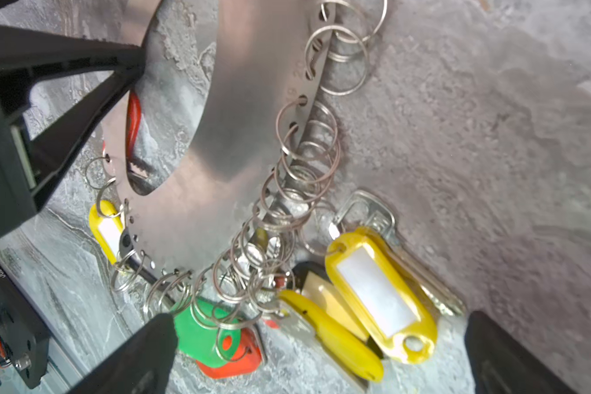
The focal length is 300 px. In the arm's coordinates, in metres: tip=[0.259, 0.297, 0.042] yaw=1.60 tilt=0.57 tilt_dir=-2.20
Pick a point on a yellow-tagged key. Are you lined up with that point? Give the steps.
Yellow-tagged key: at (386, 306)
Going straight down, the gripper lands at: (337, 296)
Gap right in the image ~ 0.018 m
Gap up in the image ~ 0.000 m
Image right, in the arm's axes = (cos(yaw), sin(yaw)) = (cos(1.60), sin(1.60)) = (-0.029, 1.000)
Image up, in the arm's axes = (-sin(yaw), cos(yaw)) = (-1.000, -0.029)
Move = gap right * image right + gap up * image up = 0.018 * (-0.029, 1.000) + 0.000 * (-1.000, -0.029) = (-0.001, 0.018) m
Target = tip + move = (0.259, 0.297) + (-0.001, 0.018) = (0.258, 0.315) m
Length of the move = sqrt((-0.001)**2 + 0.018**2) = 0.018 m
Lined up (within 0.02 m)? 0.018 < 0.02, so yes
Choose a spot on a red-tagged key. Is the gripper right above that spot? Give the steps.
Red-tagged key: at (245, 361)
Going straight down, the gripper lands at: (337, 296)
Gap right in the image ~ -0.050 m
Gap up in the image ~ -0.049 m
Image right, in the arm's axes = (cos(yaw), sin(yaw)) = (cos(1.60), sin(1.60)) = (-0.029, 1.000)
Image up, in the arm's axes = (-sin(yaw), cos(yaw)) = (-1.000, -0.029)
Move = gap right * image right + gap up * image up = -0.050 * (-0.029, 1.000) + (-0.049) * (-1.000, -0.029) = (0.050, -0.049) m
Target = tip + move = (0.259, 0.297) + (0.050, -0.049) = (0.309, 0.248) m
Length of the move = sqrt(0.050**2 + (-0.049)**2) = 0.070 m
Lined up (within 0.02 m)? 0.070 >= 0.02, so no
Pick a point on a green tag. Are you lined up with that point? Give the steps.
Green tag: at (196, 345)
Going straight down, the gripper lands at: (337, 296)
Gap right in the image ~ -0.076 m
Gap up in the image ~ -0.044 m
Image right, in the arm's axes = (cos(yaw), sin(yaw)) = (cos(1.60), sin(1.60)) = (-0.029, 1.000)
Image up, in the arm's axes = (-sin(yaw), cos(yaw)) = (-1.000, -0.029)
Move = gap right * image right + gap up * image up = -0.076 * (-0.029, 1.000) + (-0.044) * (-1.000, -0.029) = (0.046, -0.075) m
Target = tip + move = (0.259, 0.297) + (0.046, -0.075) = (0.305, 0.222) m
Length of the move = sqrt(0.046**2 + (-0.075)**2) = 0.088 m
Lined up (within 0.02 m)? 0.088 >= 0.02, so no
